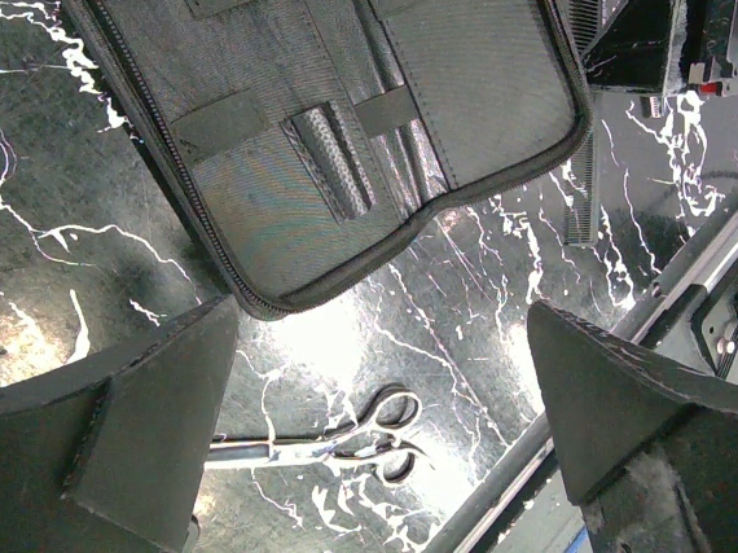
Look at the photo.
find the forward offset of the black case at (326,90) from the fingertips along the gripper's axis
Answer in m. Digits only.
0.124

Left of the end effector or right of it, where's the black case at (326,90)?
left

